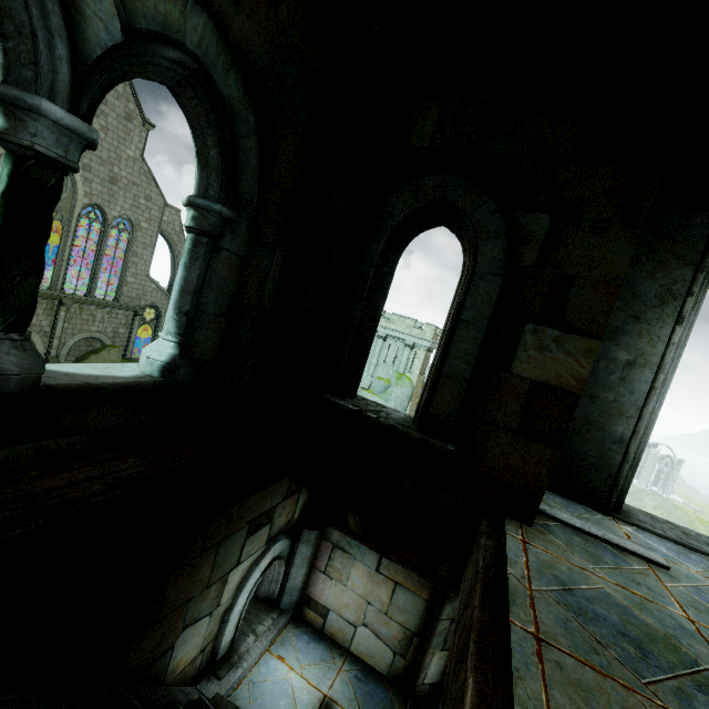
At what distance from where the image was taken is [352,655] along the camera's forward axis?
4789 mm

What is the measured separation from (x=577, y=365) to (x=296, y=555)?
14.0 ft

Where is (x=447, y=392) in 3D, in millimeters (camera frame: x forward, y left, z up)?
(2924, -763, -315)

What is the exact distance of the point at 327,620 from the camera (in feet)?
16.3

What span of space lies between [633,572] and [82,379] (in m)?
3.74

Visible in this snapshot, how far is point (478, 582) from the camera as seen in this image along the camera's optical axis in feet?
6.37

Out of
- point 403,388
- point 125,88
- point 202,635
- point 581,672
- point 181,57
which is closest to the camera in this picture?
point 581,672

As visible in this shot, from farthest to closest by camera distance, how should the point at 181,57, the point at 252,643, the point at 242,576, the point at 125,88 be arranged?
the point at 125,88
the point at 252,643
the point at 242,576
the point at 181,57

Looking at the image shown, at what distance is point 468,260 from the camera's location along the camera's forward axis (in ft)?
9.80

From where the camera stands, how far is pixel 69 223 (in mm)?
24812

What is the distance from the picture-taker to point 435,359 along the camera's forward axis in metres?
3.10

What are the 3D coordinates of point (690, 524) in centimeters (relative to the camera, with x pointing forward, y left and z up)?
(6391, -6061, -3066)

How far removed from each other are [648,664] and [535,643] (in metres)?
0.59

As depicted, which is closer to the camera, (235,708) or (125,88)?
(235,708)

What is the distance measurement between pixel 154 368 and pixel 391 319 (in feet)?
117

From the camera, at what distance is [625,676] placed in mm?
1509

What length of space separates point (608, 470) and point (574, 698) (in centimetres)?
282

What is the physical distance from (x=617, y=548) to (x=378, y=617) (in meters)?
3.25

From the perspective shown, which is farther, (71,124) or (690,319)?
(690,319)

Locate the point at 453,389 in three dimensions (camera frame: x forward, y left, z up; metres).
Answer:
(2.90, -0.81, -0.29)

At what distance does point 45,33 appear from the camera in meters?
1.37

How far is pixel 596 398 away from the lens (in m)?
3.61

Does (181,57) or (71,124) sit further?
(181,57)
